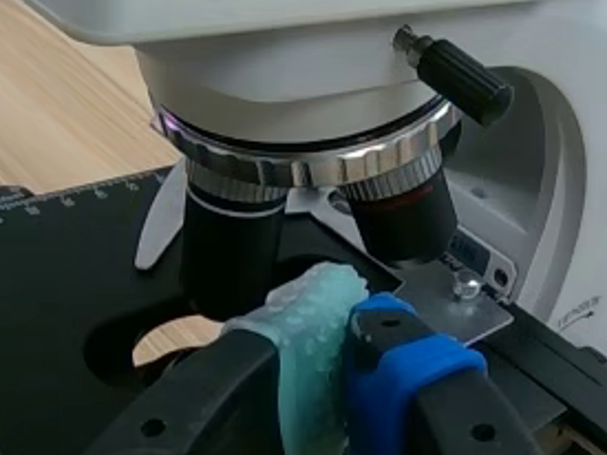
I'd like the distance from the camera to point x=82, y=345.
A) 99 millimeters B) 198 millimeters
B
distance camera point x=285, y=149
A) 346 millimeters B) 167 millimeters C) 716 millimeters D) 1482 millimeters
B
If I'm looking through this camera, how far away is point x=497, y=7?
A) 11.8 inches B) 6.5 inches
B
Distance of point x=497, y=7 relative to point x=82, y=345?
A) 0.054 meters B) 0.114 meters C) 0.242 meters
B
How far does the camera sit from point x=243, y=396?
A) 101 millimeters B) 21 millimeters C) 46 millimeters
A
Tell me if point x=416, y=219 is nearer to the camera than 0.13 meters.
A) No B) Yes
A
